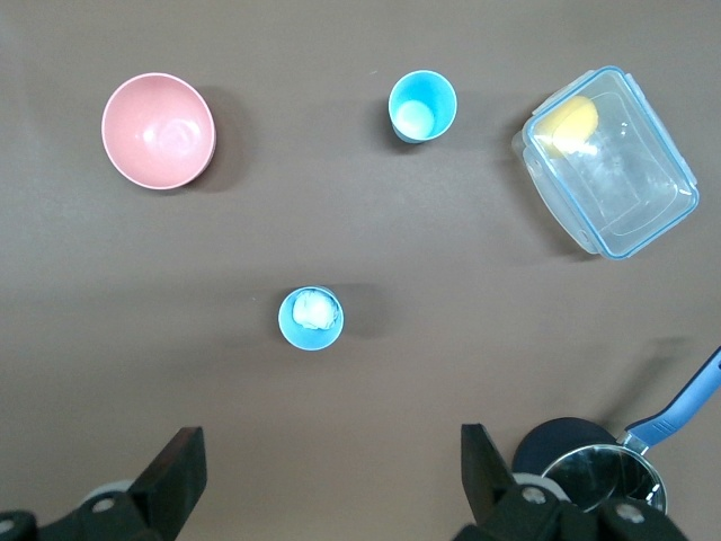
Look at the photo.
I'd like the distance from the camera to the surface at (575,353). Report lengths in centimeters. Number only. 60.4
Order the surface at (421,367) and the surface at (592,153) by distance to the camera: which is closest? surface at (592,153)
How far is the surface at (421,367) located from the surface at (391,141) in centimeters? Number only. 30.9
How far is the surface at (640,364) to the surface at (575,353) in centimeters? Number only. 9.5
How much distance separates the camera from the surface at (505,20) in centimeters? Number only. 54.9
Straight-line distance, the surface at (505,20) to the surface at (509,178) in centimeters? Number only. 19.8
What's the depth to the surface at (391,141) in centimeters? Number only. 56.7
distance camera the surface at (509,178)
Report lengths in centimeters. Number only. 57.4
